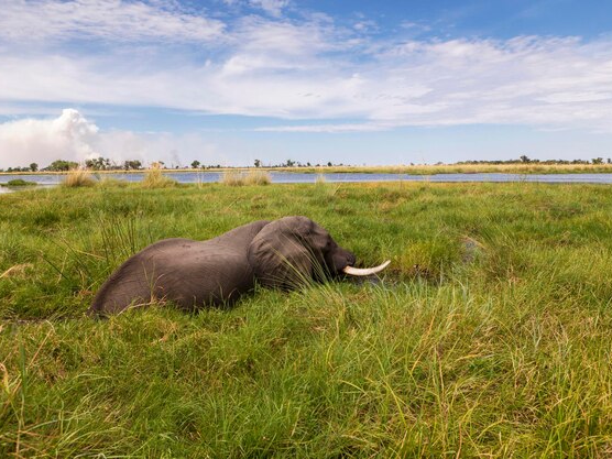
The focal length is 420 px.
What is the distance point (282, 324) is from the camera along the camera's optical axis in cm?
316

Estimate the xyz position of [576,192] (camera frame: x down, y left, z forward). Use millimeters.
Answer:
(-1114, -8055, 12289)

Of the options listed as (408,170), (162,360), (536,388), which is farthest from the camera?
(408,170)

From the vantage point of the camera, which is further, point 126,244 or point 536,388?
point 126,244

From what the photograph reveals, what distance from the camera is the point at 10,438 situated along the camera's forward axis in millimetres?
1563

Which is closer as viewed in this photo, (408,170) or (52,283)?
(52,283)

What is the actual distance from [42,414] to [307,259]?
2836 mm

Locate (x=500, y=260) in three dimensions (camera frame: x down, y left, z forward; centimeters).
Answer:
(34, -212, 452)

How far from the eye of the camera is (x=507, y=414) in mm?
1971

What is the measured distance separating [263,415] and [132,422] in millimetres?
647

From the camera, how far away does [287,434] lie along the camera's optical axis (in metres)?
1.89

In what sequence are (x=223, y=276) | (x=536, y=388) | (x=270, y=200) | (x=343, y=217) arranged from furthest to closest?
(x=270, y=200), (x=343, y=217), (x=223, y=276), (x=536, y=388)

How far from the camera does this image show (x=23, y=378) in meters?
1.60

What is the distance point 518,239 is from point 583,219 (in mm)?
2129

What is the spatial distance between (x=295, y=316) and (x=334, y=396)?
1.32 m

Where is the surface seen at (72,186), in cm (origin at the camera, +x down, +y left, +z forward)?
(-173, 945, 1723)

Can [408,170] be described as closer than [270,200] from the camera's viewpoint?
No

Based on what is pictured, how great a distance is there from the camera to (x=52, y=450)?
1585 mm

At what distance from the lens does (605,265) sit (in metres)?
4.17

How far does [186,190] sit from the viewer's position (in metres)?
15.9

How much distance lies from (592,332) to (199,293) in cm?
296

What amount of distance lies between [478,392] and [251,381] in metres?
1.26

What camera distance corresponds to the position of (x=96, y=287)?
4447mm
